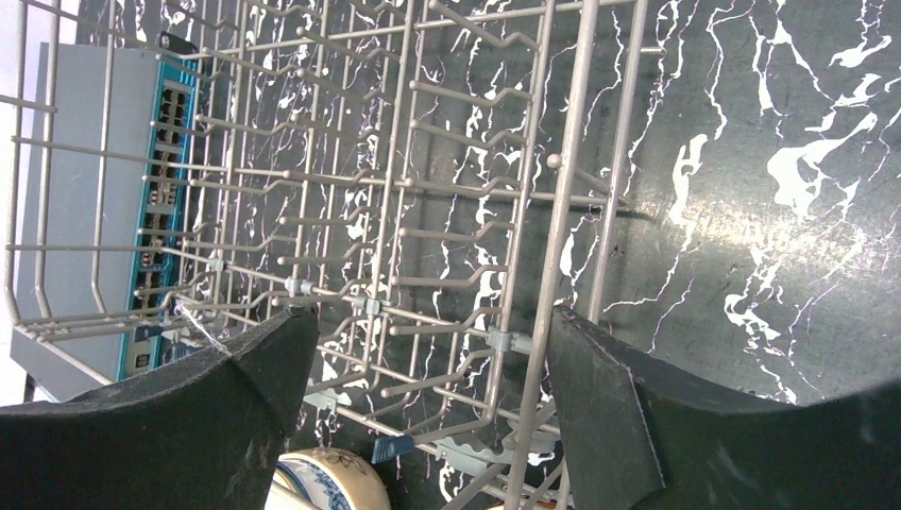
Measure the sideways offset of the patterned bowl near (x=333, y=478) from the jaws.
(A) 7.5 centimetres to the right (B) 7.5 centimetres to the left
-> (B)
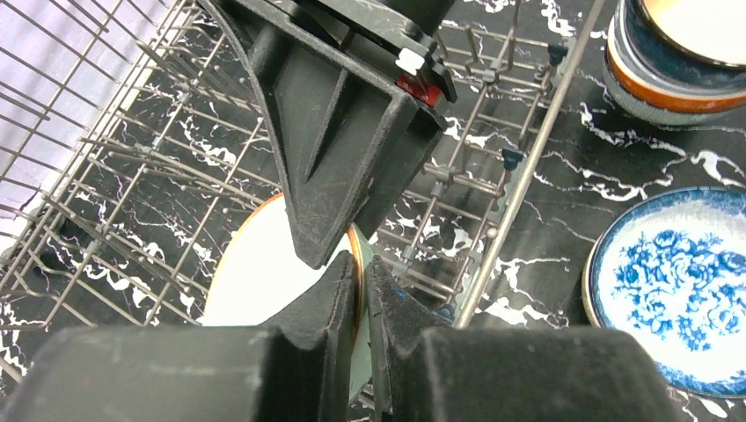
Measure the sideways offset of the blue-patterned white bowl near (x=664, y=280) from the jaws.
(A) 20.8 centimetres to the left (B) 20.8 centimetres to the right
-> (B)
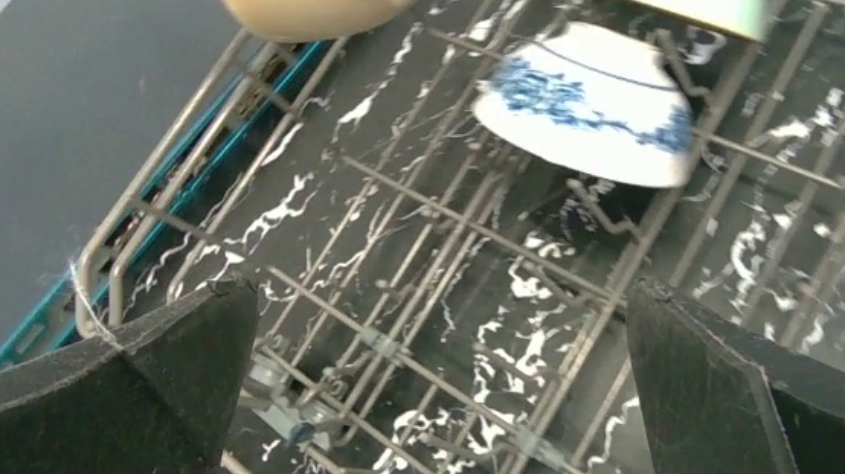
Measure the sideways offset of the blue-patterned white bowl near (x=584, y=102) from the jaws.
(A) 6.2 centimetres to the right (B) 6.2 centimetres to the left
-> (A)
